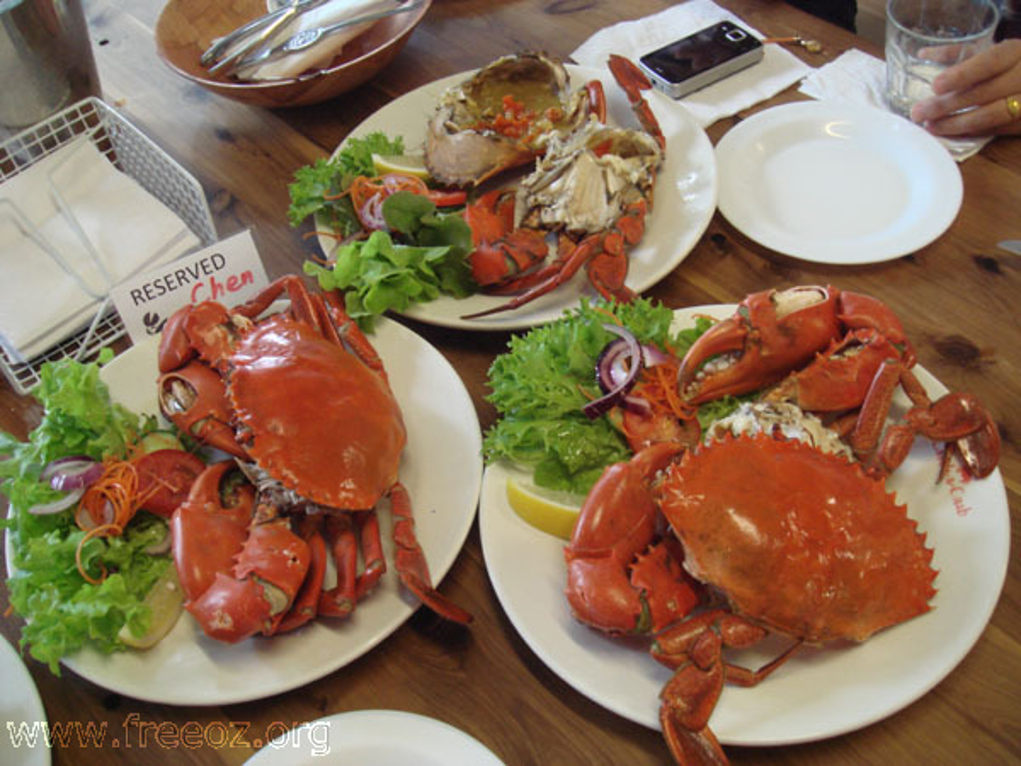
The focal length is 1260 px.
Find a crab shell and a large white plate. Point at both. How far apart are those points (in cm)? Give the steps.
Crab shell: pixel (798, 537), depth ≈ 65.8 cm
Large white plate: pixel (812, 669), depth ≈ 66.7 cm
Difference in the image plane ≈ 7.2 cm
Depth difference = 66.7 − 65.8 = 0.9 cm
Straight-line distance = √(difference in the image plane² + depth difference²) = √(7.2² + 0.9²) = 7.3 cm
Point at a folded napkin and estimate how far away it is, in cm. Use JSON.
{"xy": [870, 91], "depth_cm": 100.7}
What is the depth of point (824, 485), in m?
0.671
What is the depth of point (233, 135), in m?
1.066
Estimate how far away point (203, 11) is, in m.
1.072
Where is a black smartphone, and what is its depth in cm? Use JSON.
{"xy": [701, 58], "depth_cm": 102.2}
